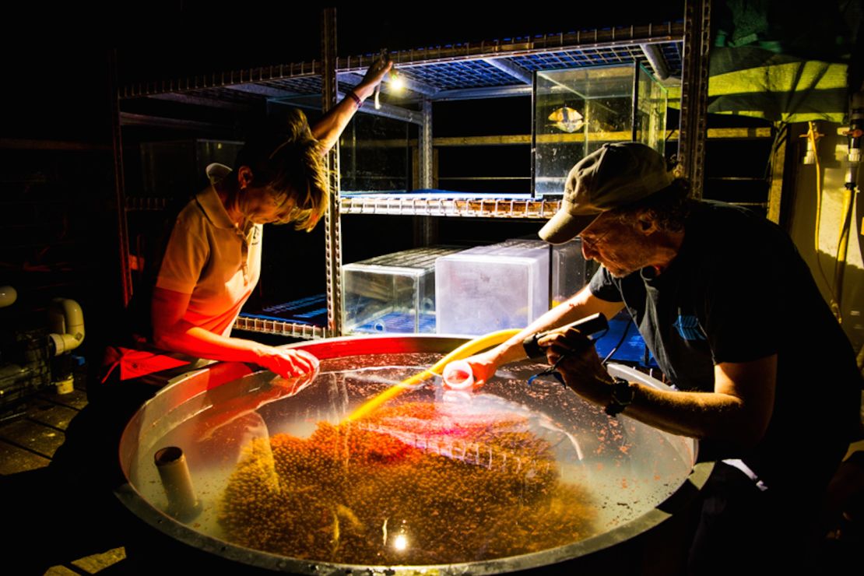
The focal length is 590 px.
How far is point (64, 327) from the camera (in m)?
3.951
